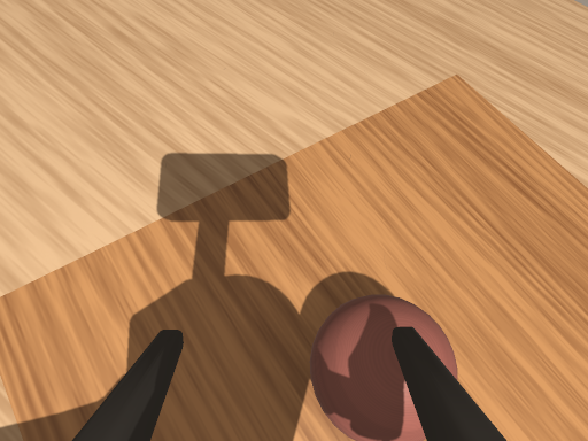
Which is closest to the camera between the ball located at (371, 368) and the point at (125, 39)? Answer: The ball located at (371, 368)
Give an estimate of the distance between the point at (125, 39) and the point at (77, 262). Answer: Approx. 16.7 cm
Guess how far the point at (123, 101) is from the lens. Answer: Approx. 23.6 cm
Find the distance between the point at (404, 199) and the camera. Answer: Approx. 22.6 cm
